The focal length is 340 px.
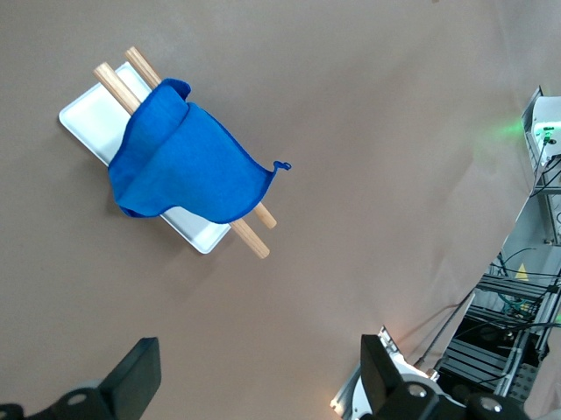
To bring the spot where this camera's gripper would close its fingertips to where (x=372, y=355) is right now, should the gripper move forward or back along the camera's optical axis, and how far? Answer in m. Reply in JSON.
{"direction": "back", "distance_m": 0.035}

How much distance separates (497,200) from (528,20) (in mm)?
578

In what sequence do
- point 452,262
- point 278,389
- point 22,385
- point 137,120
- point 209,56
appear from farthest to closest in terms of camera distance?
point 452,262
point 278,389
point 209,56
point 22,385
point 137,120

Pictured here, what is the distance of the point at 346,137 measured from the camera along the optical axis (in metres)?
0.621

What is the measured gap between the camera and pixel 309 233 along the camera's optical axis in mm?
585

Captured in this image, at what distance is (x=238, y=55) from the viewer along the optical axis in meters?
0.486

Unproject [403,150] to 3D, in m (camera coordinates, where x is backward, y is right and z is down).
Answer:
(-0.722, 0.257, -0.134)

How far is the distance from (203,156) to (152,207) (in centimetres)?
11.6

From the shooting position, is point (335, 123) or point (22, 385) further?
point (335, 123)

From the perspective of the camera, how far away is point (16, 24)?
34.3cm

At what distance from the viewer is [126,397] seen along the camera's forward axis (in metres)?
0.118

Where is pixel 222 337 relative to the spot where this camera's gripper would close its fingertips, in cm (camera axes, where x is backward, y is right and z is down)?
(-33.4, -7.9, 12.0)

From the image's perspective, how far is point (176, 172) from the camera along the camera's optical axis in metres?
0.309

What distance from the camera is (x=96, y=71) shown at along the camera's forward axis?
269 millimetres

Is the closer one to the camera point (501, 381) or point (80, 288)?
point (80, 288)

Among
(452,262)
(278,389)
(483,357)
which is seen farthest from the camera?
(483,357)

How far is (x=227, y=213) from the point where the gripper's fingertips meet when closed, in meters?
0.193

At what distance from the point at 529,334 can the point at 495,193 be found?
28.81 inches

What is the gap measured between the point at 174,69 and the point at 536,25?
1.231m

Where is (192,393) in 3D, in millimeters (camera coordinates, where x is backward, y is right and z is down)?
(-476, -128, 254)

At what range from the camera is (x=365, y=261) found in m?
0.674

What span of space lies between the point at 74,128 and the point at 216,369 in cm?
37.2

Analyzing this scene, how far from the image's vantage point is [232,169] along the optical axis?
13.72 inches

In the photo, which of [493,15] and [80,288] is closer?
[80,288]

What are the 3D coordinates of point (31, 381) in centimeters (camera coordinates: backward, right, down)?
(-36.6, -27.3, 18.3)

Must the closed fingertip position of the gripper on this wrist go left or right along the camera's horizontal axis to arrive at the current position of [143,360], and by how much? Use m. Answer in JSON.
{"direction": "left", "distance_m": 0.045}

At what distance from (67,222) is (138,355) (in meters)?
0.311
